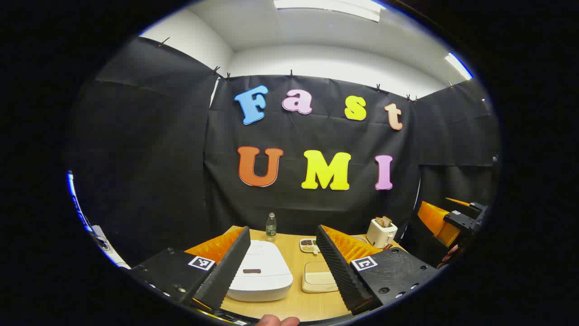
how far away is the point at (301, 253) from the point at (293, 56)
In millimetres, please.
1741 millimetres
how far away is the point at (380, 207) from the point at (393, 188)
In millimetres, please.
184 millimetres
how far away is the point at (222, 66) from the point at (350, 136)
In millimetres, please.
1393 millimetres
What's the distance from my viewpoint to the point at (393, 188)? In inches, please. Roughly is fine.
33 inches
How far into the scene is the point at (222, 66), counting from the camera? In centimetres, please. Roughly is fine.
101 centimetres
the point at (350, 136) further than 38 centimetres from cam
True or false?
True
